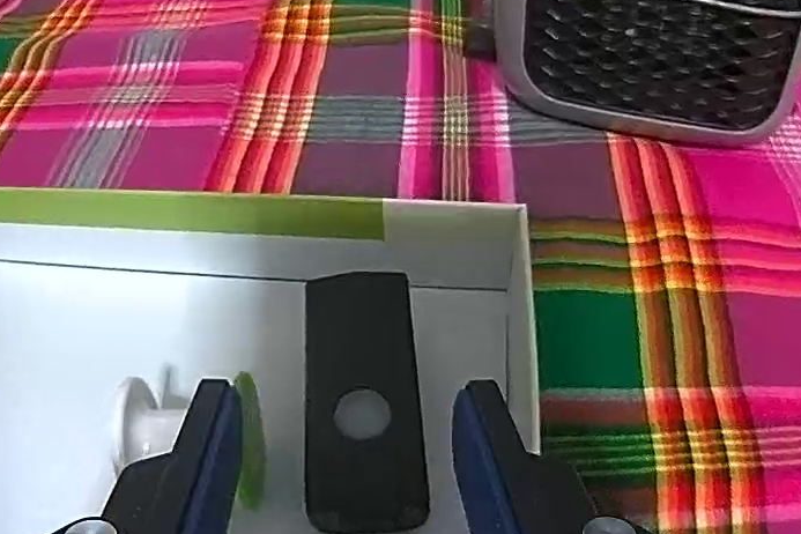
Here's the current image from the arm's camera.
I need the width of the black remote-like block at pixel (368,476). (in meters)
0.026 meters
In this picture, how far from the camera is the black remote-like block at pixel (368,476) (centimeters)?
14.6 centimeters
